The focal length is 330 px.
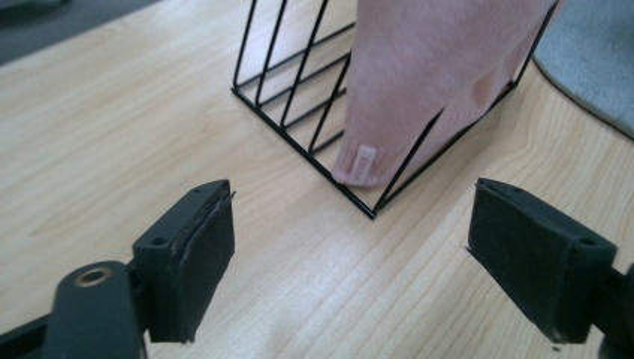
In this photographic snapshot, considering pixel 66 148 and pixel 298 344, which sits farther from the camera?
pixel 66 148

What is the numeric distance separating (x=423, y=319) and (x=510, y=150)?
0.148 meters

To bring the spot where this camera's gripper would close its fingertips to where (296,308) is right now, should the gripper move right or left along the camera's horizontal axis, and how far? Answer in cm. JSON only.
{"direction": "left", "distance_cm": 2.1}

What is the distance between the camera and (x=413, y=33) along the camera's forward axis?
14.1cm

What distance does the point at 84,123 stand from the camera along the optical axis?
0.251 metres

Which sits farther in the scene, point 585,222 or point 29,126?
point 29,126

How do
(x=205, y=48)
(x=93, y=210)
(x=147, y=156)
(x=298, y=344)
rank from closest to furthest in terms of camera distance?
(x=298, y=344), (x=93, y=210), (x=147, y=156), (x=205, y=48)

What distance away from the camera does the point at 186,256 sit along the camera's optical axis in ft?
0.228

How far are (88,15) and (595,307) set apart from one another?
1.745 m

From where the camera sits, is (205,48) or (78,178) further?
(205,48)

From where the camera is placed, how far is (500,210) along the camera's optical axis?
0.088m

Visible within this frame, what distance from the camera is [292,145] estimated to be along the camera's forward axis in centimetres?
24.2

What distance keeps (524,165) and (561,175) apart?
0.086 feet

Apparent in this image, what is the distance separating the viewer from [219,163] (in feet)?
0.764

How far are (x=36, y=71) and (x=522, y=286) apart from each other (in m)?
0.381

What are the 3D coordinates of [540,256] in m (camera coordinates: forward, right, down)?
(0.074, 0.051, 0.018)

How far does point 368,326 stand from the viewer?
177mm

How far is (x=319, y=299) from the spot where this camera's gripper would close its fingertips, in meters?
0.094

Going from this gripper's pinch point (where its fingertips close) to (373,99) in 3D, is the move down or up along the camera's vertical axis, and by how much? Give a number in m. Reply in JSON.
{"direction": "up", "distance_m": 0.049}

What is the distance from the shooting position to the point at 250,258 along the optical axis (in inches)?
7.73

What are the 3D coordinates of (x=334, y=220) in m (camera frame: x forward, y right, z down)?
(0.211, 0.011, 0.027)

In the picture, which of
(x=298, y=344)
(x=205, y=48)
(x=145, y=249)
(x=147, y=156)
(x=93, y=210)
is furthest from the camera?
(x=205, y=48)

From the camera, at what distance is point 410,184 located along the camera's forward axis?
0.227 meters

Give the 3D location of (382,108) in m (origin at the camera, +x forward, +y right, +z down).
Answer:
(0.168, 0.033, -0.037)

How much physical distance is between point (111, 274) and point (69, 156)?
224mm

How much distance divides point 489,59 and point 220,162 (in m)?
0.177

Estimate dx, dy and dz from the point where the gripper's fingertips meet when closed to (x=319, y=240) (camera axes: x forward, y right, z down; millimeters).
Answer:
(90, -9, 30)
